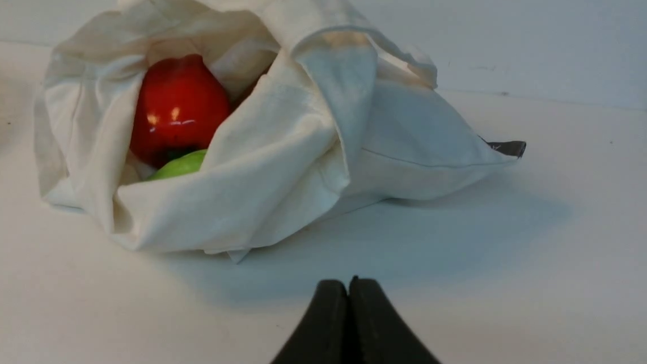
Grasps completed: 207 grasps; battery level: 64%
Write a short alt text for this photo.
A crumpled off-white cloth bag lies open with shiny red and green items inside.
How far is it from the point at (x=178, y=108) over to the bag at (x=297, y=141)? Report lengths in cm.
9.1 centimetres.
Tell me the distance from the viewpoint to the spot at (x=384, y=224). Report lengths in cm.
34.8 centimetres.
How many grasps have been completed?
207 grasps have been completed.
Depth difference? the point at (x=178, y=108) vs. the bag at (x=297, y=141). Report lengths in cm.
5.4 centimetres.
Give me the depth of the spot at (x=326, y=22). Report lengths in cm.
23.2 centimetres.
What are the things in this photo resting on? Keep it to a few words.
A plain, pale flat surface.
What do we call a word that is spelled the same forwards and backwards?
It is called a palindrome.
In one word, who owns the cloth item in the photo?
Unknown
